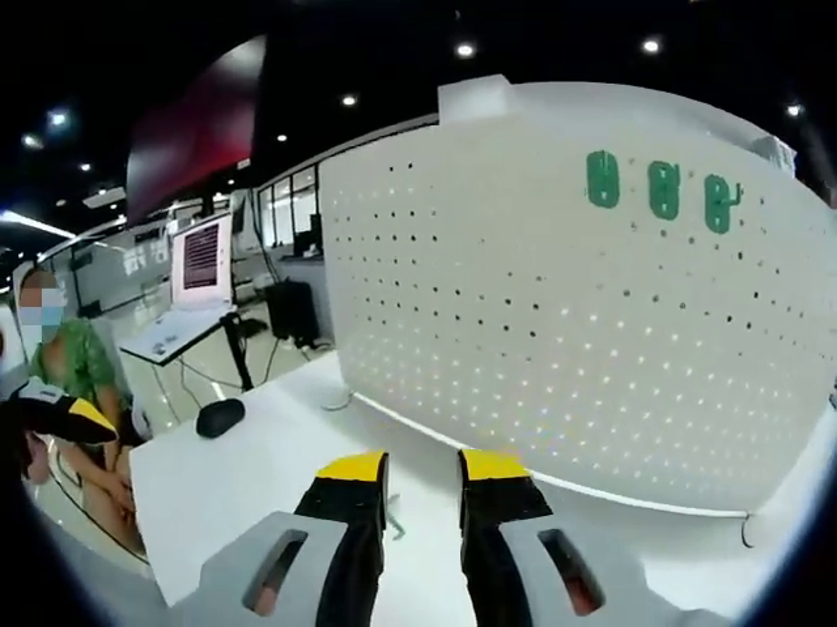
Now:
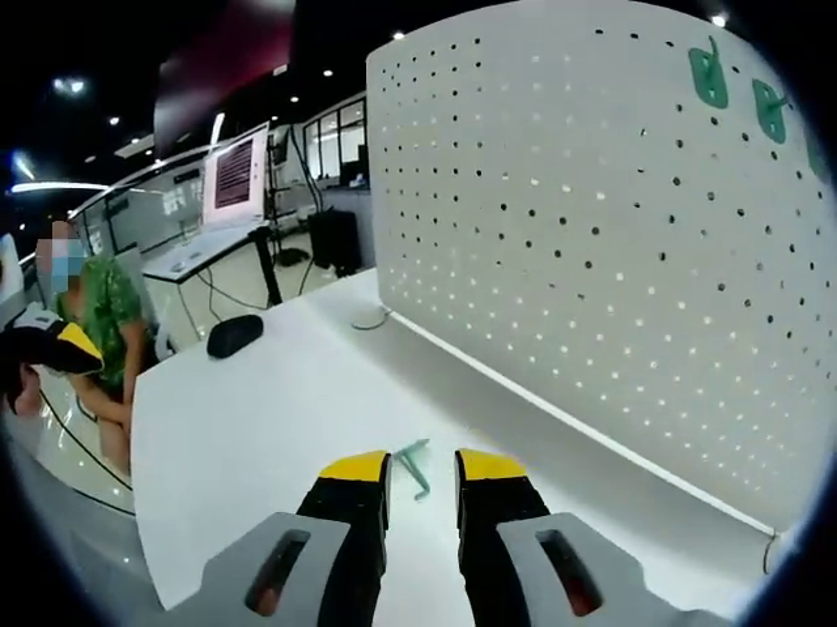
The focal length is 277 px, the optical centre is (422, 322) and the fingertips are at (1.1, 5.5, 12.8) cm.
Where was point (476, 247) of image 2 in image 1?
[434, 326]
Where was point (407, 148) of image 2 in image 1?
[368, 240]
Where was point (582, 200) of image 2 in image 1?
[522, 283]
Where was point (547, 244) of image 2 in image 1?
[496, 321]
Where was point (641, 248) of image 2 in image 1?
[576, 314]
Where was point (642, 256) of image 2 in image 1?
[577, 321]
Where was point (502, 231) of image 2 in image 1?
[458, 313]
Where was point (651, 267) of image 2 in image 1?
[584, 328]
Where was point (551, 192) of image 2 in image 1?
[495, 278]
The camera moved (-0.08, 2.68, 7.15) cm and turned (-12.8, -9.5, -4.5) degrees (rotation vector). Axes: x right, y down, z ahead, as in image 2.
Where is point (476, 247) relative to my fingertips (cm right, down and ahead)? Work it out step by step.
Same point in image 1: (434, 326)
Lens distortion: too large to triangulate
Depth ≈ 24.1 cm
Right of the camera ≈ 4.9 cm
Down from the camera ≈ -6.8 cm
Offset = (right, down, depth) − fingertips = (4.9, -6.8, 24.1) − (1.1, 5.5, 12.8) = (3.8, -12.3, 11.3) cm
Would the fingertips close on that exact spot? no
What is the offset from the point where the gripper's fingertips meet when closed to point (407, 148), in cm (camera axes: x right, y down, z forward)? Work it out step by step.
Same point in image 1: (368, 240)
Lens distortion: too large to triangulate
Depth ≈ 24.6 cm
Right of the camera ≈ -1.6 cm
Down from the camera ≈ -18.2 cm
Offset = (right, down, depth) − fingertips = (-1.6, -18.2, 24.6) − (1.1, 5.5, 12.8) = (-2.7, -23.7, 11.8) cm
Would the fingertips close on that exact spot? no
